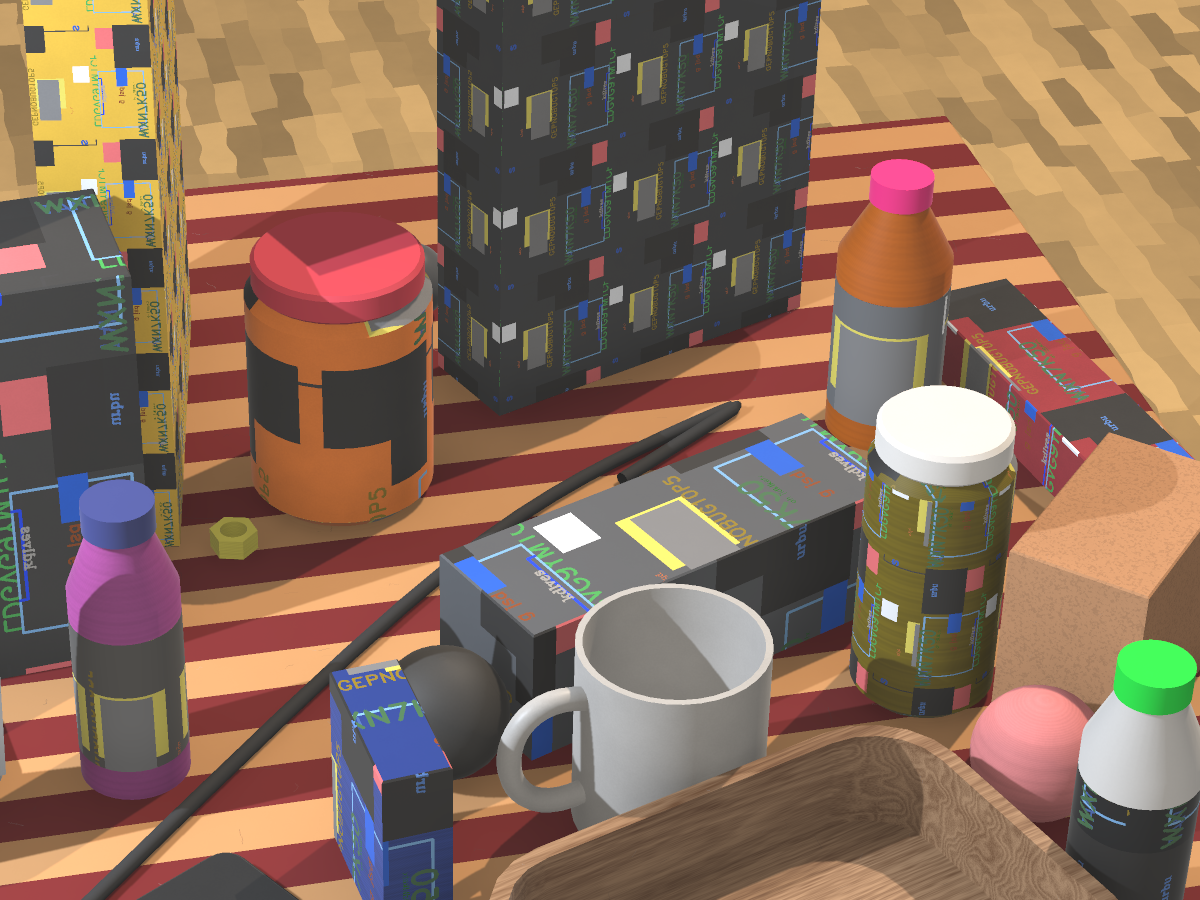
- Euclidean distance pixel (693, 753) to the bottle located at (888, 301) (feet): 1.1
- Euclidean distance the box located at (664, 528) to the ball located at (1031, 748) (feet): 0.6
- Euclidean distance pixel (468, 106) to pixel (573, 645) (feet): 1.0
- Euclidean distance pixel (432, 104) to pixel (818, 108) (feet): 1.4
